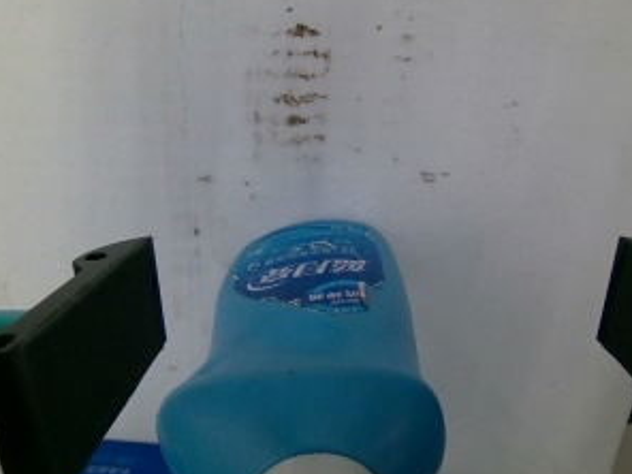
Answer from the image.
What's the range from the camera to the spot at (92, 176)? 0.266 meters
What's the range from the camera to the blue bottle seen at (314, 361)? 0.125 meters
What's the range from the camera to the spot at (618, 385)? 0.297 meters
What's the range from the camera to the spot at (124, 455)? 0.306 meters
